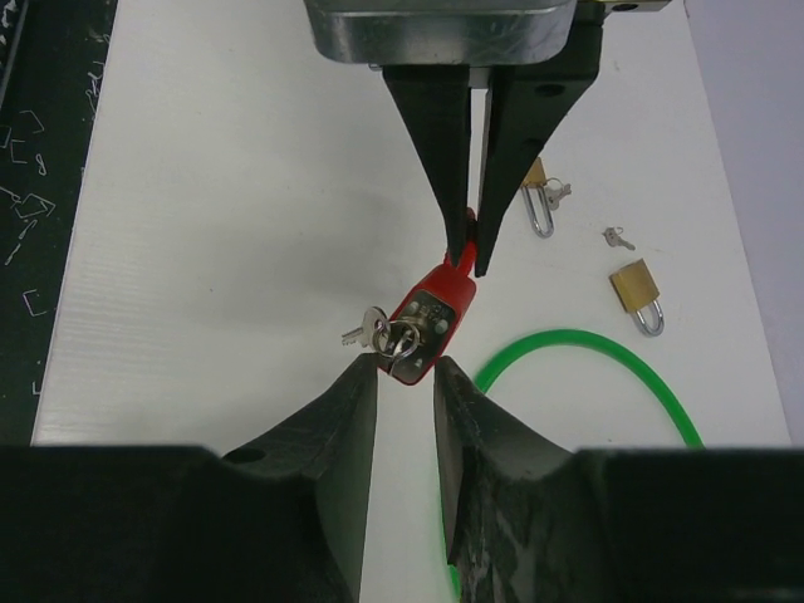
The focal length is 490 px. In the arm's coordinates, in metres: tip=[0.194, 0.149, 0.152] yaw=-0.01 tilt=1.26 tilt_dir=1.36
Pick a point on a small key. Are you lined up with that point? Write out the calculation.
Small key: pixel (372, 333)
Going straight down, the gripper lands at: (404, 368)
Gap right in the image ≈ -0.009 m
Gap up in the image ≈ 0.011 m
Image right, in the arm's axes = (cos(yaw), sin(yaw)) = (cos(-0.01), sin(-0.01)) = (1.000, -0.010)
Image up, in the arm's axes = (-sin(yaw), cos(yaw)) = (0.010, 1.000)
Move = gap right · image right + gap up · image up = -0.009 · (1.000, -0.010) + 0.011 · (0.010, 1.000) = (-0.009, 0.011) m
Goal = tip + move = (0.194, 0.149) + (-0.009, 0.011) = (0.185, 0.160) m
Distance to move = √((-0.009)² + 0.011²) = 0.014 m
Lined up (within 0.02 m)? 0.014 < 0.02, so yes
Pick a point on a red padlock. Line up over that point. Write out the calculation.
Red padlock: pixel (434, 307)
Going straight down, the gripper lands at: (404, 368)
Gap right in the image ≈ 0.004 m
Gap up in the image ≈ 0.017 m
Image right, in the arm's axes = (cos(yaw), sin(yaw)) = (cos(-0.01), sin(-0.01)) = (1.000, -0.010)
Image up, in the arm's axes = (-sin(yaw), cos(yaw)) = (0.010, 1.000)
Move = gap right · image right + gap up · image up = 0.004 · (1.000, -0.010) + 0.017 · (0.010, 1.000) = (0.004, 0.017) m
Goal = tip + move = (0.194, 0.149) + (0.004, 0.017) = (0.198, 0.166) m
Distance to move = √(0.004² + 0.017²) = 0.017 m
Lined up before moving (within 0.02 m)? 0.017 < 0.02, so yes
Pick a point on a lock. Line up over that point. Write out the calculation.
Lock: pixel (637, 292)
Going straight down, the gripper lands at: (404, 368)
Gap right in the image ≈ 0.323 m
Gap up in the image ≈ 0.128 m
Image right, in the arm's axes = (cos(yaw), sin(yaw)) = (cos(-0.01), sin(-0.01)) = (1.000, -0.010)
Image up, in the arm's axes = (-sin(yaw), cos(yaw)) = (0.010, 1.000)
Move = gap right · image right + gap up · image up = 0.323 · (1.000, -0.010) + 0.128 · (0.010, 1.000) = (0.324, 0.125) m
Goal = tip + move = (0.194, 0.149) + (0.324, 0.125) = (0.518, 0.274) m
Distance to move = √(0.324² + 0.125²) = 0.347 m
Lined up before moving (within 0.02 m)? 0.347 ≥ 0.02, so no
